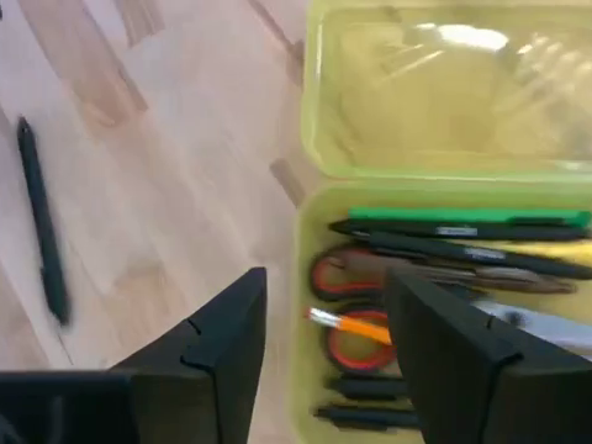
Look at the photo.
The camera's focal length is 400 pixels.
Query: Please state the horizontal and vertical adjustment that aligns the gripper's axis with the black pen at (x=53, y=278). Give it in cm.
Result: 16.3 centimeters to the left and 6.5 centimeters down
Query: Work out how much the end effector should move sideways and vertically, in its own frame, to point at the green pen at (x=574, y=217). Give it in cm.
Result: 15.2 centimeters to the right and 2.3 centimeters down
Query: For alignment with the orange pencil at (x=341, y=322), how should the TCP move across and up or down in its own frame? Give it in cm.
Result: 1.4 centimeters to the right and 7.6 centimeters down
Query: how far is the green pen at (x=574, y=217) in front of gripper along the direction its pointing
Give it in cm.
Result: roughly 12.4 centimeters
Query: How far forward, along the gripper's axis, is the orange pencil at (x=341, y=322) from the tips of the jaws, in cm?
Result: roughly 9.5 centimeters
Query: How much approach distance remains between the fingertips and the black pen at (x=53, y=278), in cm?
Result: roughly 12.5 centimeters
